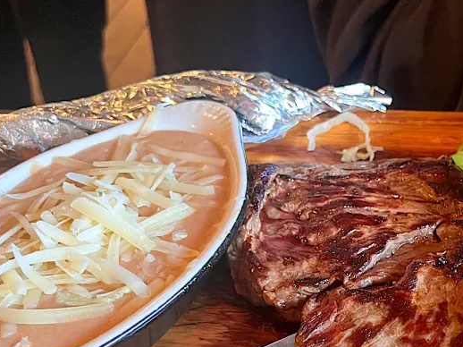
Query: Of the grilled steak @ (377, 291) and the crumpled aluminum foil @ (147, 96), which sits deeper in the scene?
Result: The crumpled aluminum foil.
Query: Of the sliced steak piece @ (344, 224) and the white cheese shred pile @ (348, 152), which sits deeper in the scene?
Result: The white cheese shred pile.
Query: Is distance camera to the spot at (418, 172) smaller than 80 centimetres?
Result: Yes.
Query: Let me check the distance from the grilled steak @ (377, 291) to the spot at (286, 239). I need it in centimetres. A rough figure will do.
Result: 4 centimetres.
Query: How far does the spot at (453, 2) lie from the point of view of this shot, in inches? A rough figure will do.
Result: 18 inches.
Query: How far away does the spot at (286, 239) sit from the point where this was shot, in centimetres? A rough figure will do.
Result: 37 centimetres.
